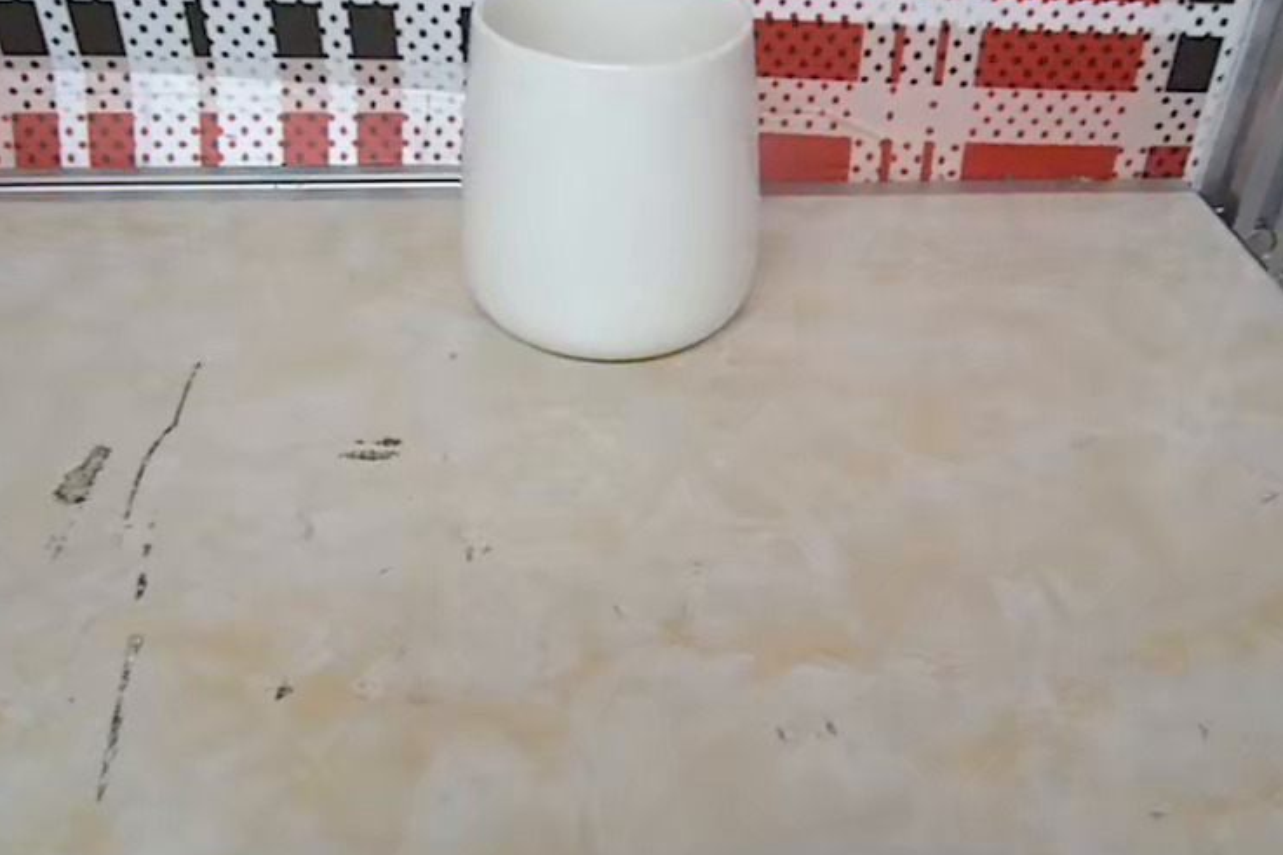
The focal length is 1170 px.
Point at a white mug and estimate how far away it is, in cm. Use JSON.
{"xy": [608, 86], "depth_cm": 30.9}
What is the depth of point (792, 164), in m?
0.51
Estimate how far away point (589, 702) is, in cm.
26.6
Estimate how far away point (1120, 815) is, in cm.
24.8
